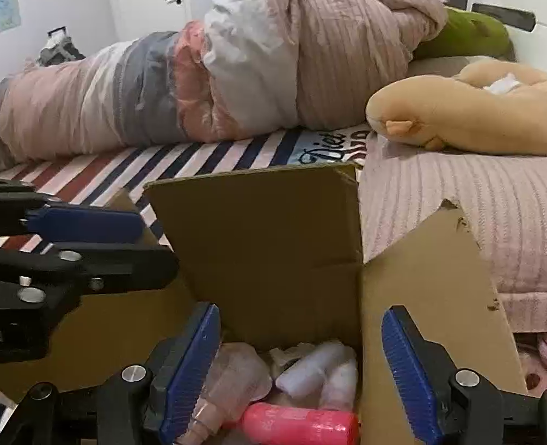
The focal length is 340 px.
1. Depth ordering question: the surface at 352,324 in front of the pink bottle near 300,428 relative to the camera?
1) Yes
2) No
2) No
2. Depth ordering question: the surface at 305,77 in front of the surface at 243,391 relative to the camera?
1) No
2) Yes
1) No
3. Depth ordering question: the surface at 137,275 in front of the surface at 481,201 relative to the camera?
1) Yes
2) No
1) Yes
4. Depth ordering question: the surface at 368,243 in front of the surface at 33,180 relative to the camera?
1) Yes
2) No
1) Yes
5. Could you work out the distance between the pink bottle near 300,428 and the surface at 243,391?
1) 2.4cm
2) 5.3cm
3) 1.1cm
2) 5.3cm
